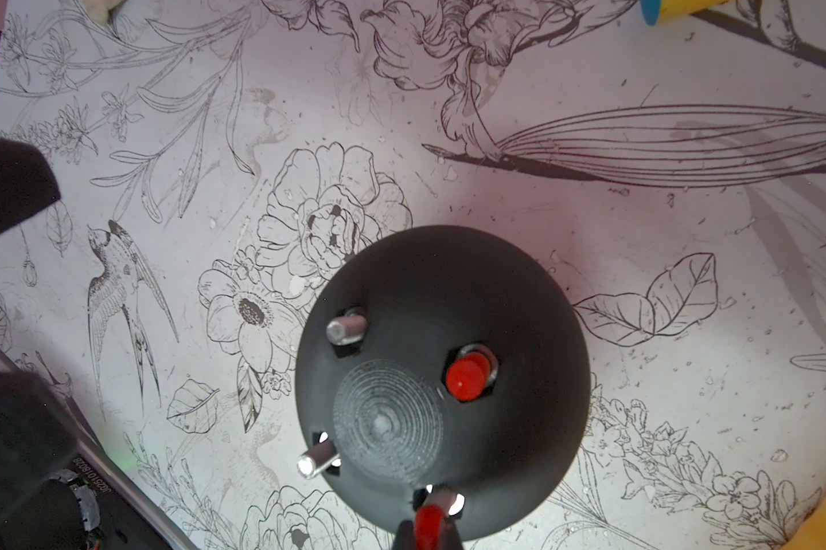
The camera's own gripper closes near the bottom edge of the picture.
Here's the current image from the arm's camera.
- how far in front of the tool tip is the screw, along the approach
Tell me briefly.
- Approx. 1.5 centimetres.
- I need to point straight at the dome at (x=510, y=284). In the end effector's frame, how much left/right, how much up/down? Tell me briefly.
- Move 2.7 centimetres right and 4.3 centimetres up.
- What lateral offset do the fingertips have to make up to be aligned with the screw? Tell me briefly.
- 0.5 centimetres right.
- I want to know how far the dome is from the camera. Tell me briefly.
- Maybe 12.4 centimetres.
